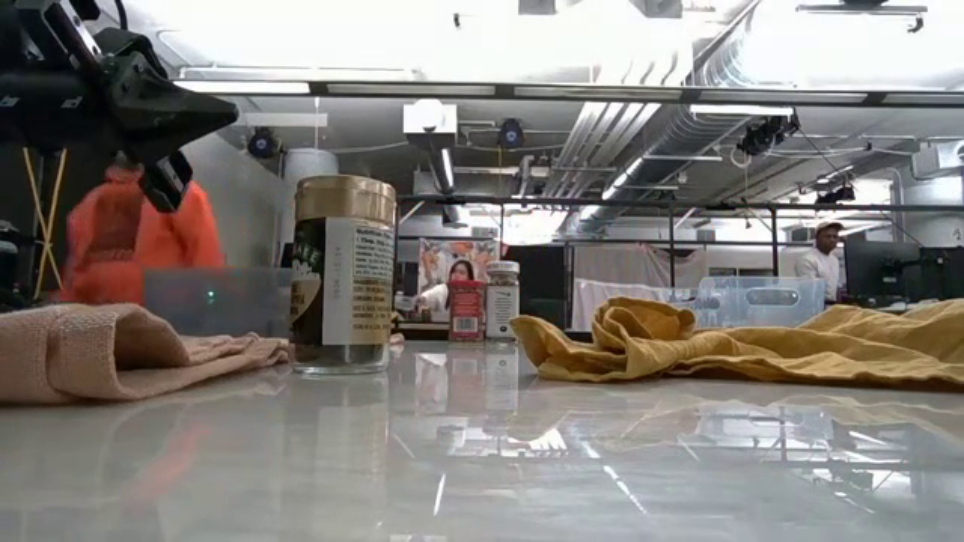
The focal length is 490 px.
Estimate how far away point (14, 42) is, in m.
0.371
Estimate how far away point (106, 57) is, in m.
0.361
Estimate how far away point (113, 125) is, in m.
0.371
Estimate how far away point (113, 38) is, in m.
0.395
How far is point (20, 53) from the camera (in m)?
0.385
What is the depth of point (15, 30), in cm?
37.1
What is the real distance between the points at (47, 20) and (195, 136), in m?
0.106
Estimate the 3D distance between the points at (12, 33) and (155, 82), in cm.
11.1
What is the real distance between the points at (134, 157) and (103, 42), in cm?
9.4
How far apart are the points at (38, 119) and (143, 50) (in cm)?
10.3
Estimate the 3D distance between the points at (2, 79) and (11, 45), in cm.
4.6
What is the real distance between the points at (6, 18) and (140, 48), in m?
0.082
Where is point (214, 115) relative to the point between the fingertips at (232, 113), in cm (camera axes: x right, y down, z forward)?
-0.9, 0.4, -1.0
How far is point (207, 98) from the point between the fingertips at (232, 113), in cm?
2.0
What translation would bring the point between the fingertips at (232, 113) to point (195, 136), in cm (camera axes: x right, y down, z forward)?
-2.8, 1.9, -0.3
